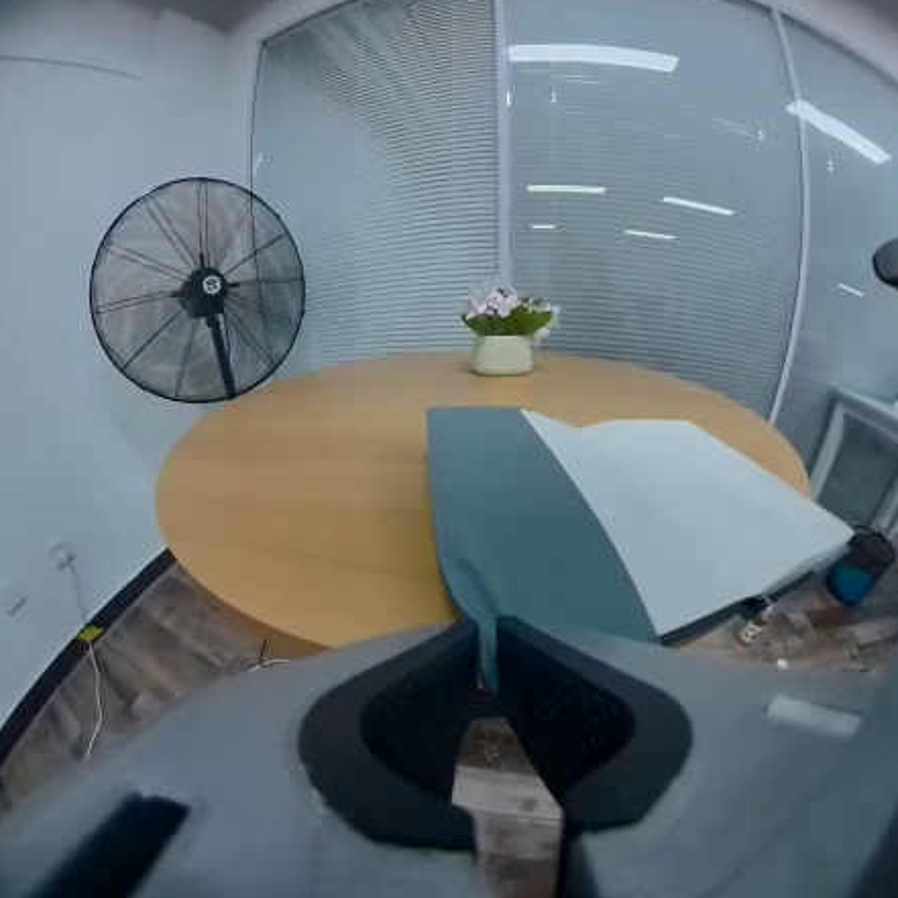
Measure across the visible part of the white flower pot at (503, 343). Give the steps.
Physical span ≈ 11.7 cm
Opposite edges: (473, 356), (532, 356)
Span in the image = 532 - 473 = 59 px
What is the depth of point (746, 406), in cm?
96.3
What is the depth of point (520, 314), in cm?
53.1
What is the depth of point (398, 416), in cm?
36.9
